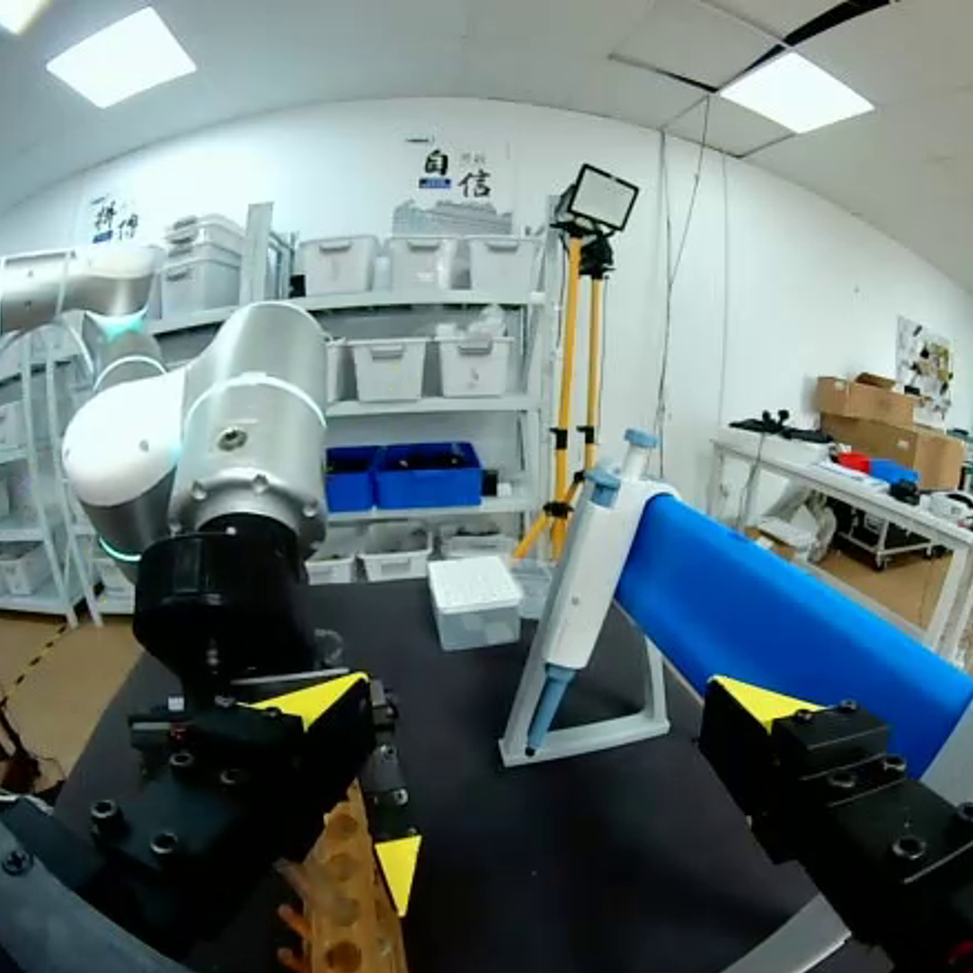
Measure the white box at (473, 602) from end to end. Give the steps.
True size: about 10.4 cm
Edge pixels: (436, 607), (522, 596)
Apparent size = sqrt((522 - 436)^2 + (607 - 596)^2) = 87 px
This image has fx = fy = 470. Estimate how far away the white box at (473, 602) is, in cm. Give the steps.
Distance from the camera = focal length * true size / apparent size = 470 * 10.4 / 87 = 56.2 cm
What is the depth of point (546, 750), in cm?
38.8
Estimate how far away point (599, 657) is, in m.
0.547
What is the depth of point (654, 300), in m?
2.350
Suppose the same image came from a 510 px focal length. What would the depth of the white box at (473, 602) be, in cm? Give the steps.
Distance from the camera = focal length * true size / apparent size = 510 * 10.4 / 87 = 61.0 cm
